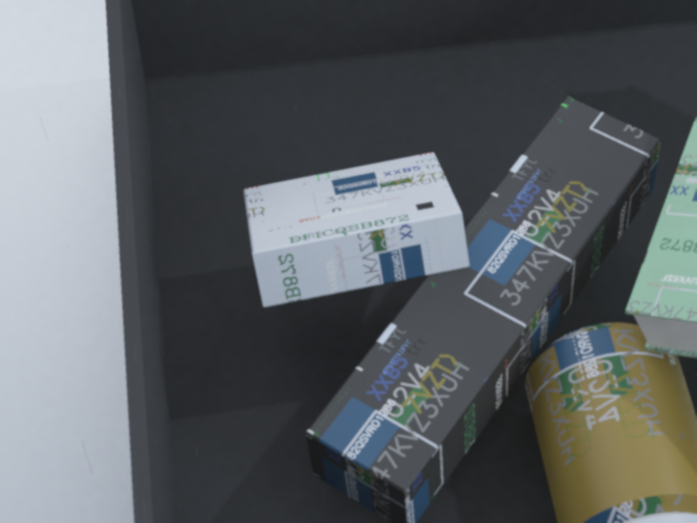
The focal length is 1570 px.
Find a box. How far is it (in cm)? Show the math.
Pixel: (354, 229)
Edge pixels: (252, 248), (458, 208)
Size in the image = √((458 - 252)² + (248 - 208)²) = 210 px
True size ≈ 8.3 cm
Distance from the camera = focal length · true size / size in the image = 1570 · 8.3 / 210 = 62.1 cm
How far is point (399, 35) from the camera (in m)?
0.787
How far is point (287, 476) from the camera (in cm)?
64.8
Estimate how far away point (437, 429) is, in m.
0.591
